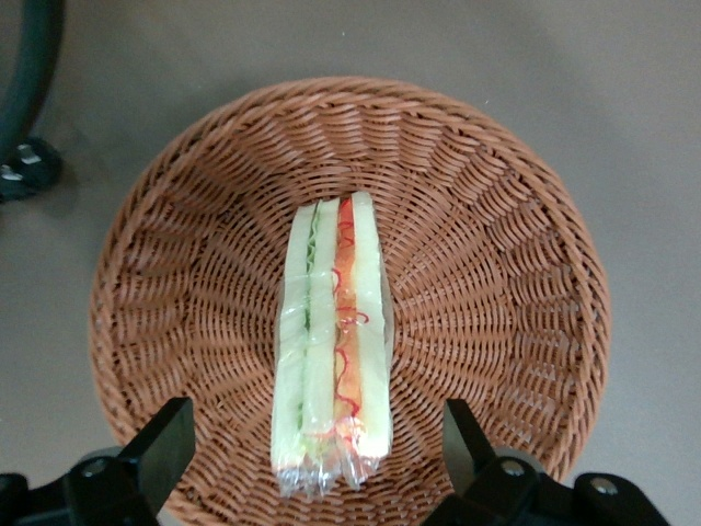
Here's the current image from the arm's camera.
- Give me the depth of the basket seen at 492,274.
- The camera is 0.273 meters from the basket seen at 492,274.
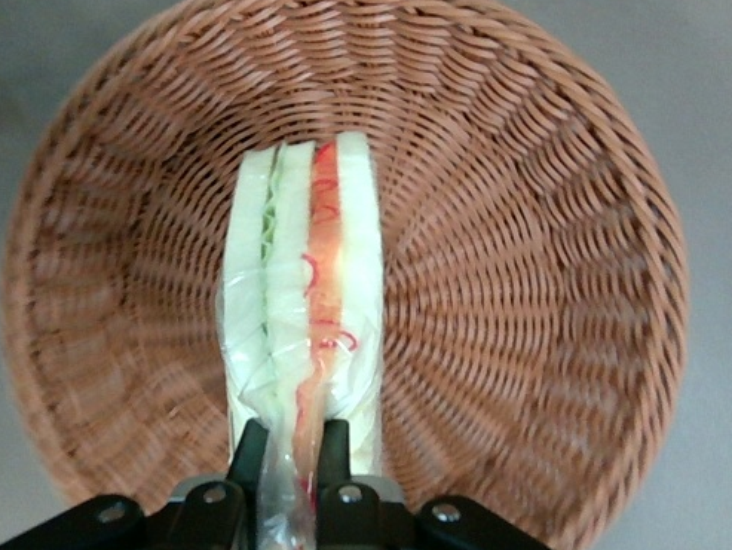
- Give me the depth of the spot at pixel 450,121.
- The camera is 0.273 meters from the spot at pixel 450,121.
